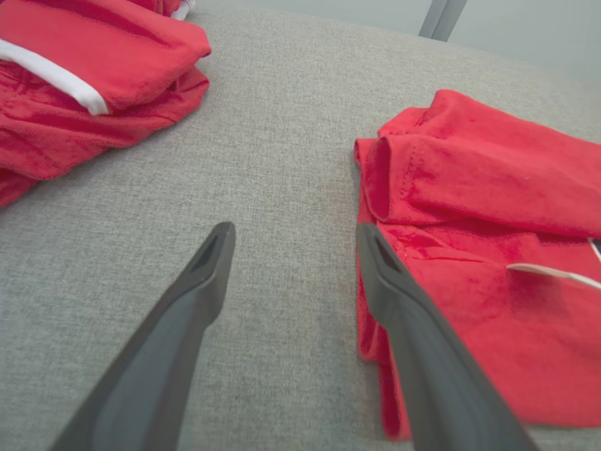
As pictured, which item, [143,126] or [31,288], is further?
[143,126]

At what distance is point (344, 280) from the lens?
5.54 inches

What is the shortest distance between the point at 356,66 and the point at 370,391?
9.73 inches

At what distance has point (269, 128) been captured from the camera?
18.8 centimetres

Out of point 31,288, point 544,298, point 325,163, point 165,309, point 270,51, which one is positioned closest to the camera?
point 165,309

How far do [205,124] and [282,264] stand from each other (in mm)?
102

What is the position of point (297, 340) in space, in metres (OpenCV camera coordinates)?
(-0.001, 0.046, 0.124)

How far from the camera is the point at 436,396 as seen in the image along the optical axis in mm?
61

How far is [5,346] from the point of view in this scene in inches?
4.05

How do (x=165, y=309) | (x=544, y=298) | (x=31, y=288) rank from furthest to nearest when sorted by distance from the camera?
(x=544, y=298) > (x=31, y=288) > (x=165, y=309)

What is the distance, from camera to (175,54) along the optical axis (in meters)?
0.156

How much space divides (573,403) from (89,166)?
238mm

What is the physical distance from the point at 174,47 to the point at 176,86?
22 millimetres

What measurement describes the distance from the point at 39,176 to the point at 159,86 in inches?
2.75

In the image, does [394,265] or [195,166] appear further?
[195,166]

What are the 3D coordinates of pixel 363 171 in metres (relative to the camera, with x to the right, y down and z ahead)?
(0.034, -0.029, 0.166)

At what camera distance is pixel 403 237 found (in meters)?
0.142

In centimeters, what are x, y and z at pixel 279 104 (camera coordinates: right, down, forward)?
(-1.4, -8.3, 20.5)

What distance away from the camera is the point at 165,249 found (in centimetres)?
13.3

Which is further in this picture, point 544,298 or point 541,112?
point 541,112

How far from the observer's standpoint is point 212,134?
0.176m

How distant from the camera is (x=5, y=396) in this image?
0.096 metres

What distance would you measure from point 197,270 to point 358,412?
8.4cm
